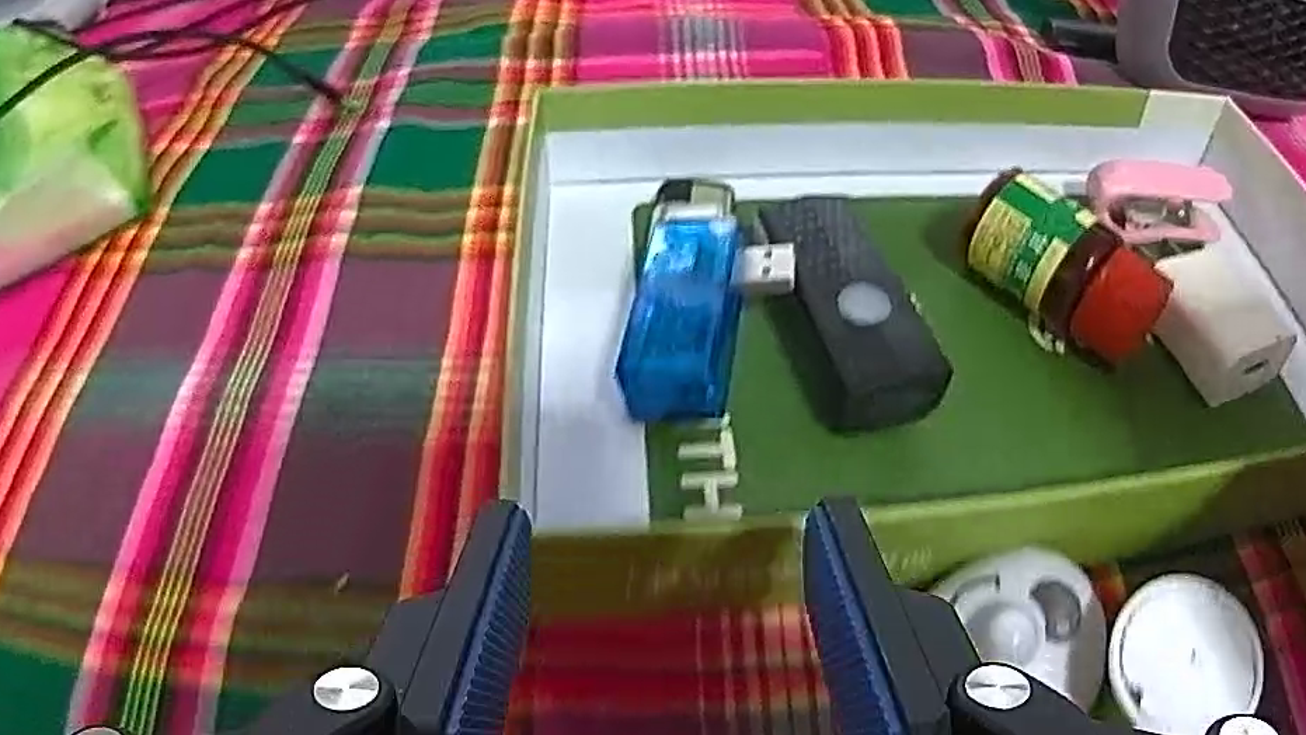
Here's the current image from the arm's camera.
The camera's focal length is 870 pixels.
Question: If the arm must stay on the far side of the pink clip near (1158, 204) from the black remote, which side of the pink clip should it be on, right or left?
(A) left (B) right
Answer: (B) right

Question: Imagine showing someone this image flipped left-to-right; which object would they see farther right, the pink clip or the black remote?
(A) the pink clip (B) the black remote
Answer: (B) the black remote

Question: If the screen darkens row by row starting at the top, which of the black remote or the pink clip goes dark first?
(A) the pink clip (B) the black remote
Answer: (A) the pink clip

